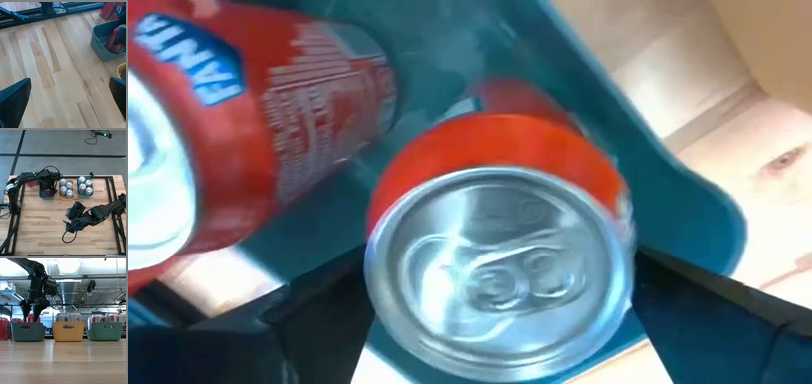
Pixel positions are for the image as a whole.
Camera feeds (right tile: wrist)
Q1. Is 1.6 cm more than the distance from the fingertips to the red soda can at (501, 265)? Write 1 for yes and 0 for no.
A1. 0

